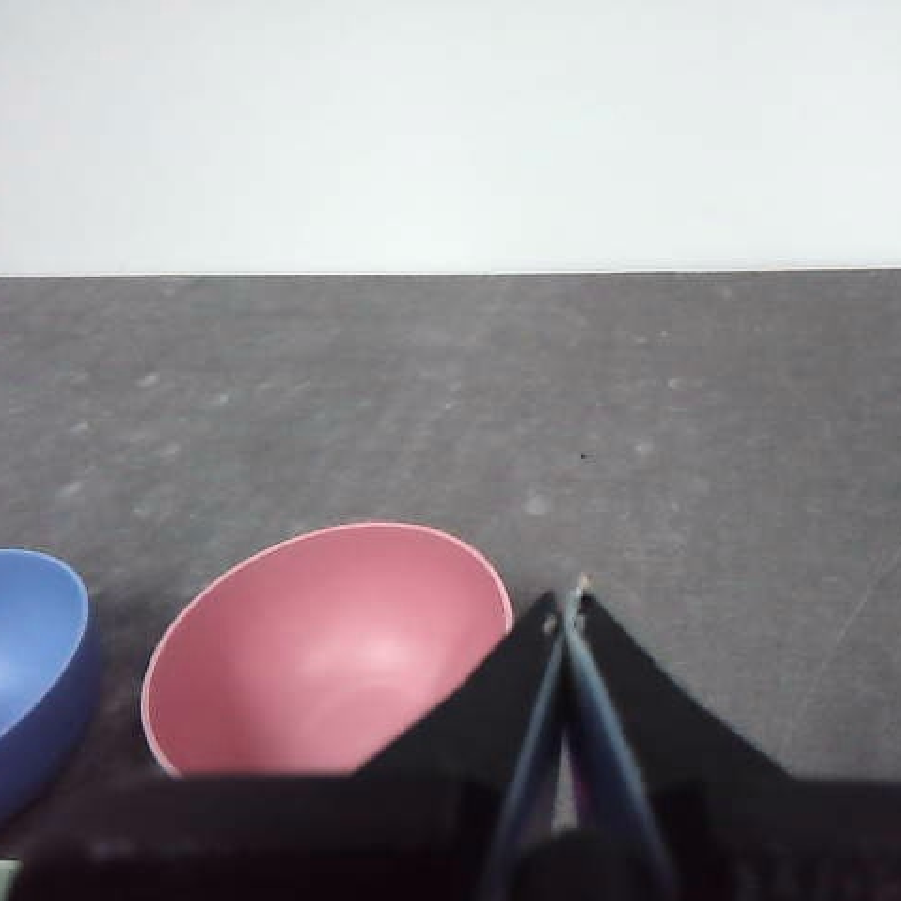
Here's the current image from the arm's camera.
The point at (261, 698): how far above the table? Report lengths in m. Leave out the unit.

0.023

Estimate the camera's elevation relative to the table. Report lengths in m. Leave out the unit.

0.337

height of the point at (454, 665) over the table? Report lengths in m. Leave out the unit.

0.017

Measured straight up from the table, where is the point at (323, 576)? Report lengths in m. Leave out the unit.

0.052

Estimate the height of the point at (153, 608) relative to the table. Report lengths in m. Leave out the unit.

0.000

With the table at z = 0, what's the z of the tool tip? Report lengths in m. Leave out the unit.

0.238

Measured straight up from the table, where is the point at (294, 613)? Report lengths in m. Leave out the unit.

0.041

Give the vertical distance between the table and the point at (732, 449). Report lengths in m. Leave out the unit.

0.000

